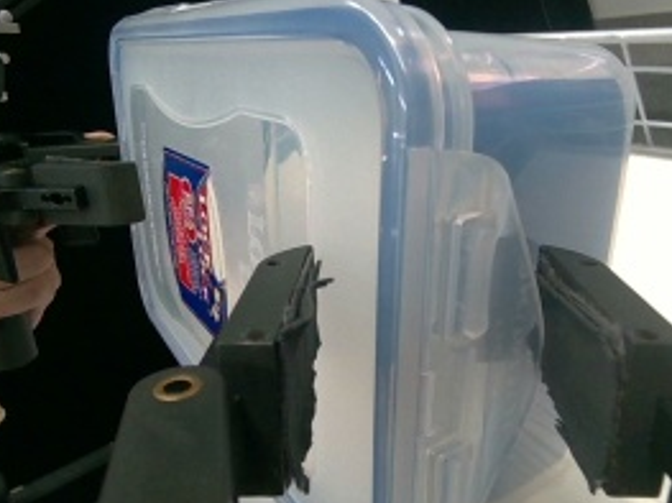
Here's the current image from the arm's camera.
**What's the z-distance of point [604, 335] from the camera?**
~7.2 cm

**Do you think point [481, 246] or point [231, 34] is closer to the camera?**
Point [481, 246]

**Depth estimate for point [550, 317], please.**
~9.1 cm

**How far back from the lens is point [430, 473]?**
~9.5 cm

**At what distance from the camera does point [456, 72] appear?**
~8.0 cm

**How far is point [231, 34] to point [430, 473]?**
~12.0 cm

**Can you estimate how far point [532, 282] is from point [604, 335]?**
~2.3 cm

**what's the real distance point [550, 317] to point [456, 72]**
~4.3 cm

